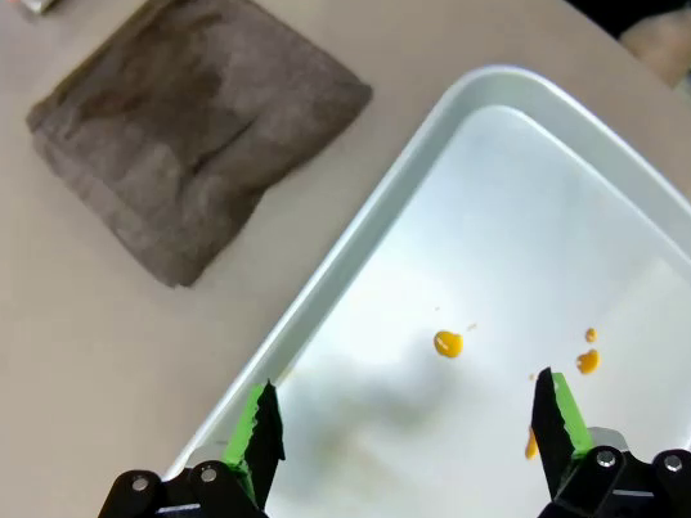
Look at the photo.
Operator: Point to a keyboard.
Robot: I don't see a keyboard.
Operator: camera to the point at (x=555, y=426) distance pls
I need it in centimeters. Tell me briefly.
Robot: Estimated at 10.5 centimeters.
Operator: What's the depth of the metal tray located at (x=474, y=98) in this frame? I need it in centimeters. Tell me briefly.
Robot: Close to 25.6 centimeters.
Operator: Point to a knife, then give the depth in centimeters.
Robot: I can't answer that: there isn't a knife in the photo.
Operator: What's the camera's distance to the point at (x=676, y=419)? I need it in centimeters. Answer in a sentence.
Robot: It's about 24.6 centimeters away.
Operator: Depth of the folded brown cloth located at (x=197, y=136) from the viewer? I need it in centimeters. Answer in a sentence.
Robot: Its depth is about 24.7 centimeters.
